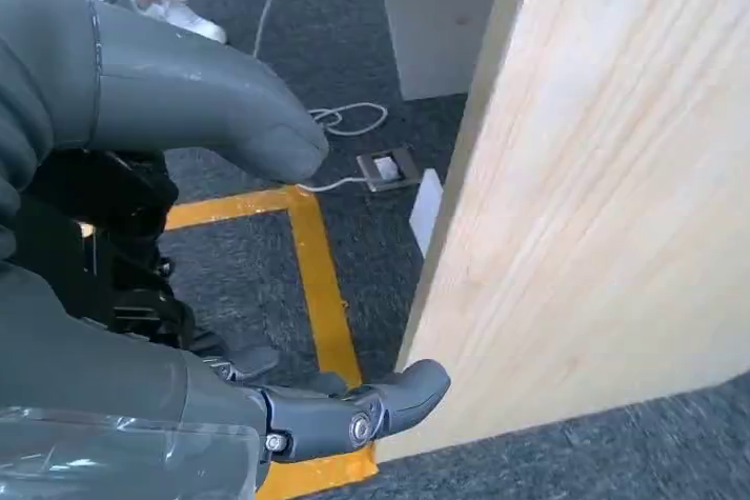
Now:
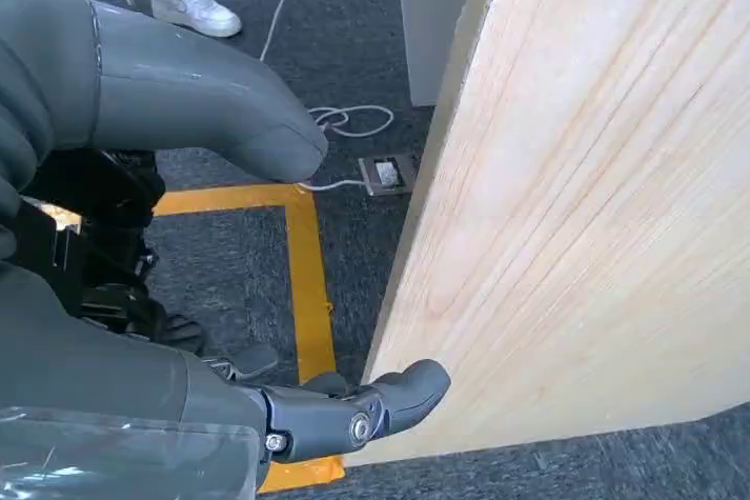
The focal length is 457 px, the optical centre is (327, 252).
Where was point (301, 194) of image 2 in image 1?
[302, 196]
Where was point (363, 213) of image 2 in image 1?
[367, 209]
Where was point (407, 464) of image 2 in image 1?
[439, 454]
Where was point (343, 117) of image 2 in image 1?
[336, 117]
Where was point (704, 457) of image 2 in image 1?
[735, 418]
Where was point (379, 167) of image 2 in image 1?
[378, 163]
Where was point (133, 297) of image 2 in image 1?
[162, 298]
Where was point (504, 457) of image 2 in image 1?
[535, 437]
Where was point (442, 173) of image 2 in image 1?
[489, 123]
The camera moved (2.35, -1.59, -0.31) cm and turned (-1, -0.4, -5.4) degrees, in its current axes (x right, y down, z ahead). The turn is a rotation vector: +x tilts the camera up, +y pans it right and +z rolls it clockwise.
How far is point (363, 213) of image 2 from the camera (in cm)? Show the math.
In image 1: (367, 209)
Lens distortion: small
Corrected for the turn = (367, 209) rotated by (1, 0.4, 5.4) degrees = (375, 205)
Parallax in x = 375 − 363 = 12 px
Pixels from centre = 375 − 327 = 48 px
Depth = (focal length × move right − pixels from centre × move ahead) ÷ parallax = (457 × 2.35 − 48 × (-0.31)) ÷ 12 = (1073.95 − (-14.88)) ÷ 12 = 1088.83 ÷ 12 = 90.7 cm
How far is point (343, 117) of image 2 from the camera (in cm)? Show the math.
In image 1: (336, 117)
Lens distortion: small
Corrected for the turn = (336, 117) rotated by (1, 0.4, 5.4) degrees = (352, 110)
Parallax in x = 352 − 343 = 9 px, too small to triangulate
Estimated depth ≈ 105.8 cm
